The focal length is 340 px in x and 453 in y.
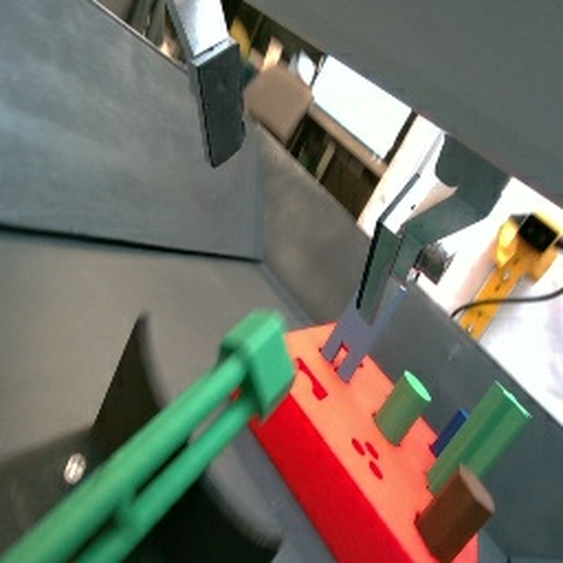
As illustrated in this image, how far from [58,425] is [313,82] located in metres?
2.427

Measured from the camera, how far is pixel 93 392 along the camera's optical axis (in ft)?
0.786

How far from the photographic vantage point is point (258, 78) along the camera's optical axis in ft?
6.341

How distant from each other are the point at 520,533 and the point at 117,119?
2.106ft

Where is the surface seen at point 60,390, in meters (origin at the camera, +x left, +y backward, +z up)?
(0.142, -0.225, -0.054)

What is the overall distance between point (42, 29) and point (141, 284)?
207 millimetres

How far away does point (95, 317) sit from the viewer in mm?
289

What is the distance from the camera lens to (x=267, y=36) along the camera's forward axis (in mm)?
2614

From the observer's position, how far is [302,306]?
60.8 cm

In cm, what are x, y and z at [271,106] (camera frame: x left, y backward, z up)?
(1.8, -183.0, 70.2)

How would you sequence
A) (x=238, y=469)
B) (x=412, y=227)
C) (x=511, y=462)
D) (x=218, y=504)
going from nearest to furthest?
(x=412, y=227) < (x=218, y=504) < (x=238, y=469) < (x=511, y=462)

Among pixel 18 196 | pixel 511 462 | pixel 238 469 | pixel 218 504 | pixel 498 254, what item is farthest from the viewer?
pixel 498 254

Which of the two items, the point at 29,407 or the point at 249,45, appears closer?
the point at 29,407

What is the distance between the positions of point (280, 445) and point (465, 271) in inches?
17.71

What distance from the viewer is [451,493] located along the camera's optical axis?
0.859 feet

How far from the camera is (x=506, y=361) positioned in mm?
550

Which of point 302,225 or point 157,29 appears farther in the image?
point 157,29

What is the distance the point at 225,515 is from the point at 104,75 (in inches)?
14.94

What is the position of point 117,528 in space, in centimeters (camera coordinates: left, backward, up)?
(6.7, -14.5, -7.9)

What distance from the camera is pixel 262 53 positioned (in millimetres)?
2636

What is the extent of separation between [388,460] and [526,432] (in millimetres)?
277

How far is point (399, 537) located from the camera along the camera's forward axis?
0.252 m

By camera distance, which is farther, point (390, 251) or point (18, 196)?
point (18, 196)
